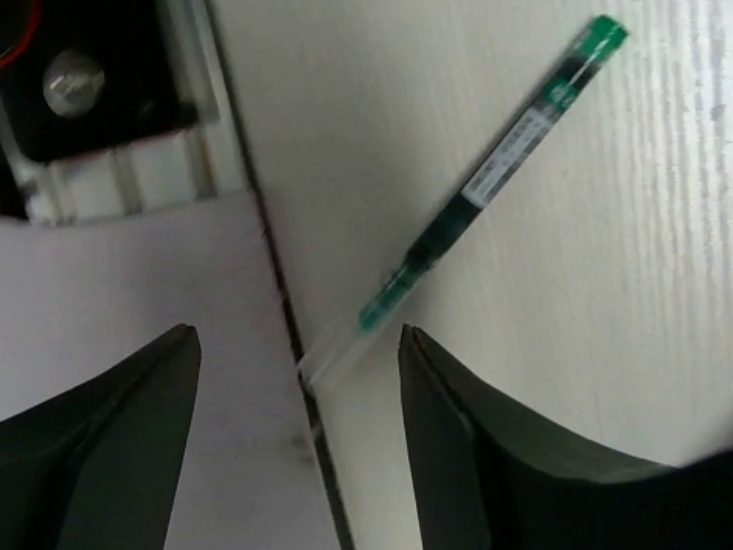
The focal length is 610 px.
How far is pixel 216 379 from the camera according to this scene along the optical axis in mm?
220

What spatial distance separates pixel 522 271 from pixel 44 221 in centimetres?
17.0

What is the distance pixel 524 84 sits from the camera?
0.571 feet

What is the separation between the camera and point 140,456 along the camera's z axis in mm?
101

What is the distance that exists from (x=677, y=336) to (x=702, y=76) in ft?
0.24

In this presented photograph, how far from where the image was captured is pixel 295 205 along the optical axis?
198 millimetres

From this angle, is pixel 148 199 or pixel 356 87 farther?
pixel 148 199

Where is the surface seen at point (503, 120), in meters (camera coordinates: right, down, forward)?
(0.039, -0.045, 0.178)

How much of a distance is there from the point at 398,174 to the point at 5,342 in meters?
0.17

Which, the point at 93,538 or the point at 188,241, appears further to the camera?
the point at 188,241

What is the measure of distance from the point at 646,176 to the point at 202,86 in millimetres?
136

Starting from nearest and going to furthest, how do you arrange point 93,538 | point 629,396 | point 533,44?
point 93,538 → point 533,44 → point 629,396

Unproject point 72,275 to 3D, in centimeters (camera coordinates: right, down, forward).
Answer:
(-11.0, 0.0, 22.0)

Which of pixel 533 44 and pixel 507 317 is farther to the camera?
pixel 507 317

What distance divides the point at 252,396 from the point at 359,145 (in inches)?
3.86

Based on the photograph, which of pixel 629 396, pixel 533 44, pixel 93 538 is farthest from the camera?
pixel 629 396

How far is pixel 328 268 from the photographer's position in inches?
7.96

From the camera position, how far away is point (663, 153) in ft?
0.56

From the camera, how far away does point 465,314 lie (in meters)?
0.20

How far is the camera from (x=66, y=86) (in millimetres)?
192

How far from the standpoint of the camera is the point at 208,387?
22.2 centimetres

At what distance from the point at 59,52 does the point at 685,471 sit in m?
0.21

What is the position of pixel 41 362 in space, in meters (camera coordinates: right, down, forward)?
(-0.132, 0.036, 0.236)
